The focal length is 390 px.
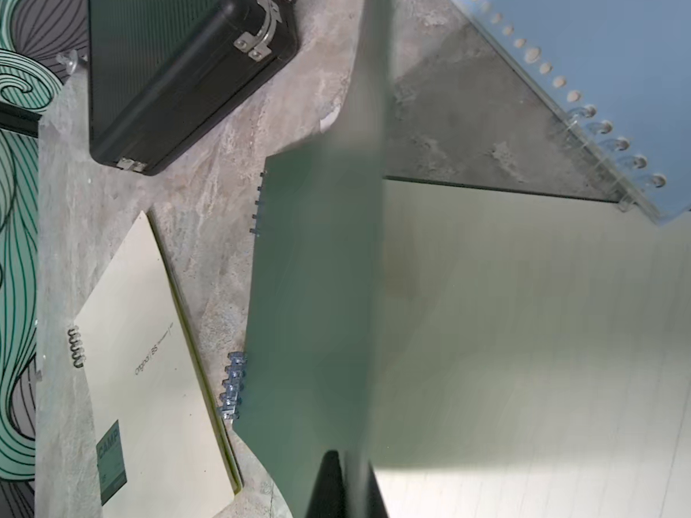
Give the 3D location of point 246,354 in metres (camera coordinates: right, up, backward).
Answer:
(-0.073, -0.066, -0.286)

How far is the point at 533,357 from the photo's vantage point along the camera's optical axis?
0.584 ft

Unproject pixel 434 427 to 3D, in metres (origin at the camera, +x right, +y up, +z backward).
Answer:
(0.046, -0.080, -0.201)

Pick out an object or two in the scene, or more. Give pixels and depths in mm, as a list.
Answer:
- cream lined page (557,364): 172 mm

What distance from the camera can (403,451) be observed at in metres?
0.209

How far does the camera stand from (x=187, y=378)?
32.4 cm

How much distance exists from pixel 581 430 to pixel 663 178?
3.97 inches

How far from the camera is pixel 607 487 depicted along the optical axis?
15.8 centimetres

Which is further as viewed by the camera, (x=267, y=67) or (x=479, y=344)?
(x=267, y=67)

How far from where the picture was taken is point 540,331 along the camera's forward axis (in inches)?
6.97

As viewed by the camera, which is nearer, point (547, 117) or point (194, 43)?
point (547, 117)

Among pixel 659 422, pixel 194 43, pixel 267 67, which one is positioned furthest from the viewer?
pixel 267 67

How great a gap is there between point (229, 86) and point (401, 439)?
25.4 centimetres

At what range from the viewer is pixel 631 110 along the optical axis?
16.4cm

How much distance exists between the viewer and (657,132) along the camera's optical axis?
158 millimetres

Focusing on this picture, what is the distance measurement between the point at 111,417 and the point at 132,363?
0.063m

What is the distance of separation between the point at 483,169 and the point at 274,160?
0.155 meters

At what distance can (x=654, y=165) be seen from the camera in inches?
6.22
